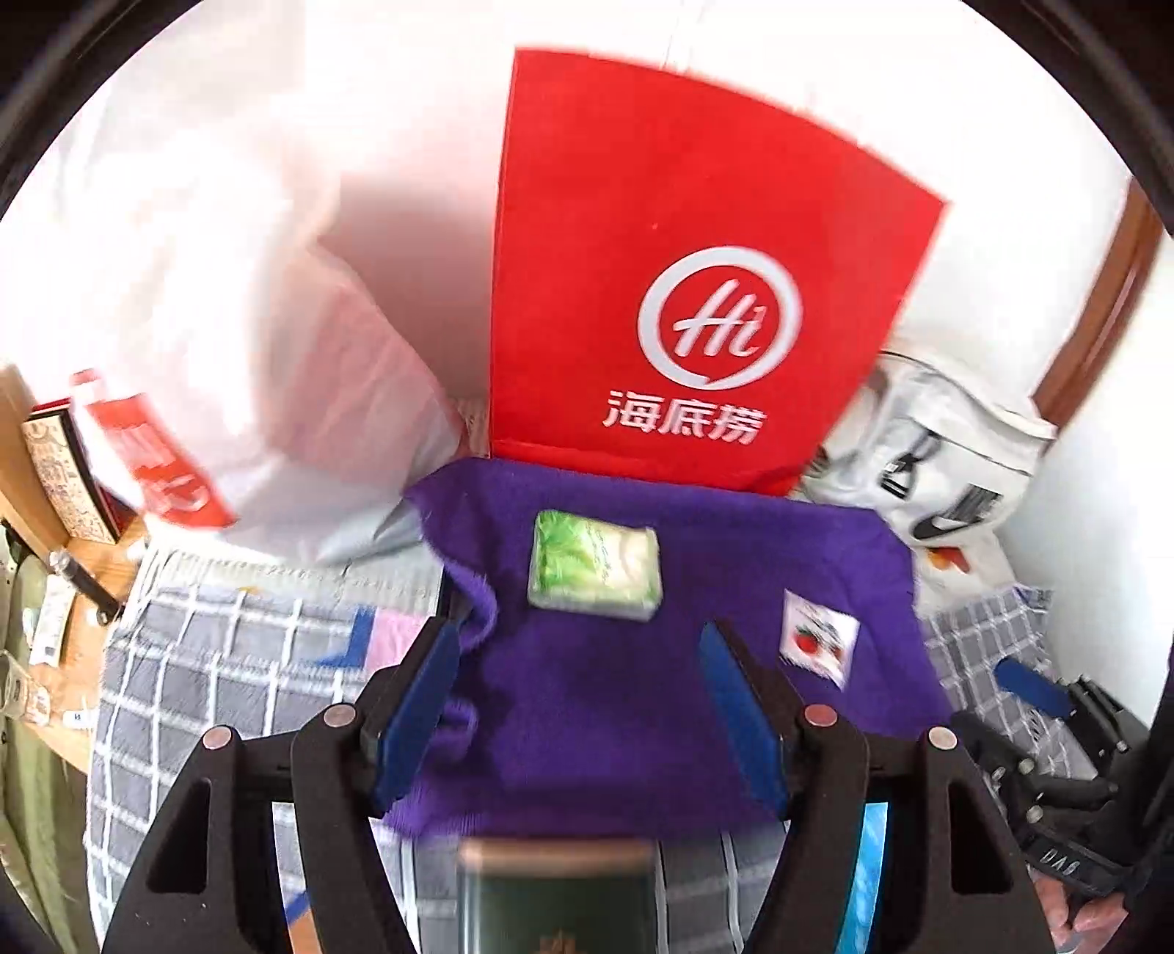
Does a 20 centimetres opening suffice to grasp the green tissue pack seen at (588, 564) across its width?
yes

How far does the camera sit from the green tissue pack seen at (588, 564)? I need it in cm. Tell me briefly.
Somewhere near 25.9 centimetres.

How far does the small card pack seen at (817, 634) lie from the point of view of this shot? I need it in cm. Tell me briefly.
It's roughly 27.2 centimetres from the lens.

